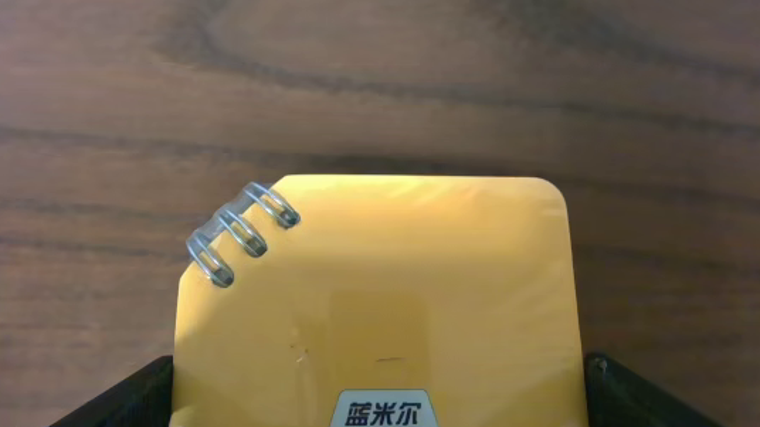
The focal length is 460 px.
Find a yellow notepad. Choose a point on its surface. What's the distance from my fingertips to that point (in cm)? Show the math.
Where the fingertips would meet: at (373, 394), depth: about 9.5 cm
Yellow notepad: at (376, 352), depth: about 8.2 cm
Forward = object depth - fingertip depth = 8.2 - 9.5 = -1.3 cm
Right of the fingertips: about 0.1 cm
Down from the fingertips: about -1.2 cm
Total distance = sqrt(forward^2 + right^2 + down^2) = sqrt((-1.3)^2 + 0.1^2 + (-1.2)^2) = 1.8 cm
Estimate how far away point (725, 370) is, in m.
0.10
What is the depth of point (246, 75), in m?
0.12
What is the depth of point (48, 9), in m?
0.14
